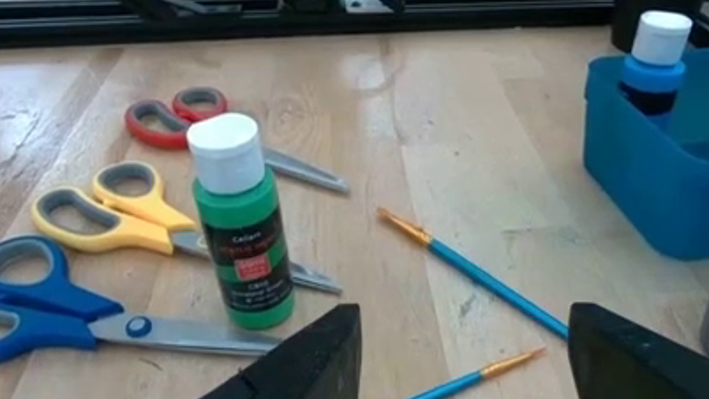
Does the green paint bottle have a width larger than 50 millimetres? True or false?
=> false
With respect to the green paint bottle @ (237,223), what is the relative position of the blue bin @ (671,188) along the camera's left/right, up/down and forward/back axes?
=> 200 millimetres to the right, then 18 millimetres up, then 58 millimetres forward
